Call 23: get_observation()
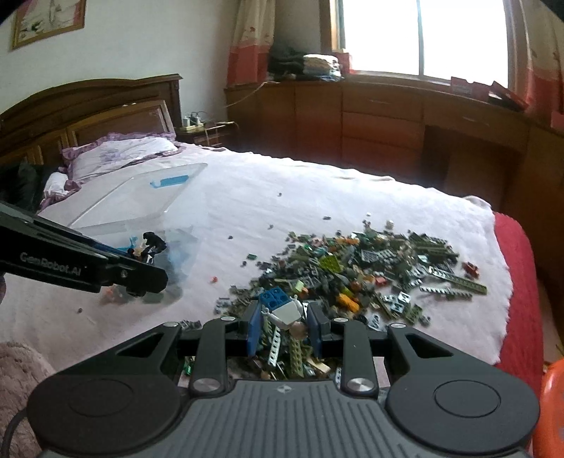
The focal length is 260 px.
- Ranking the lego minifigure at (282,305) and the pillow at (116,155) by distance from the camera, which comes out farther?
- the pillow
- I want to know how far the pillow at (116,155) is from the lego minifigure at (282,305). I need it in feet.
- 5.2 ft
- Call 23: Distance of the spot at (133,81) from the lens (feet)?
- 4.4 ft
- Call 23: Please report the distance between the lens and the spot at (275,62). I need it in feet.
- 5.8 ft
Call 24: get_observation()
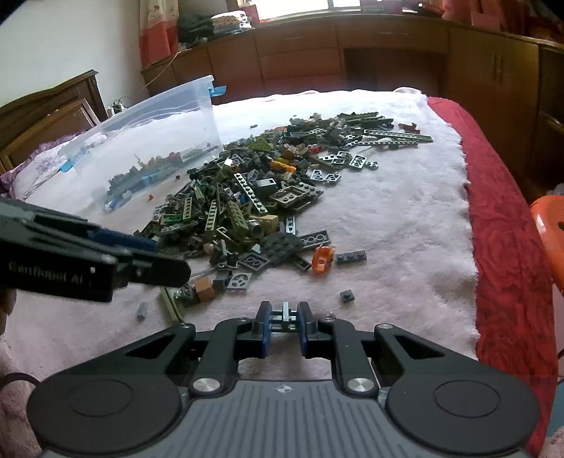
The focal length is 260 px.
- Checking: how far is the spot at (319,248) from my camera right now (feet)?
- 0.7 ft
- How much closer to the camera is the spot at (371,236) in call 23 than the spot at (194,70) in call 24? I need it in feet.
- 3.5 ft
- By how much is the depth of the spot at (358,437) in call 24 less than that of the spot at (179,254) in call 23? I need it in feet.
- 1.1 ft
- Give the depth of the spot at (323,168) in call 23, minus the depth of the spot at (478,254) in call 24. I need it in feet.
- 2.3 ft
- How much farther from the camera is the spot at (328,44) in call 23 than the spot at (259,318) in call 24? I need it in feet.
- 5.0 ft
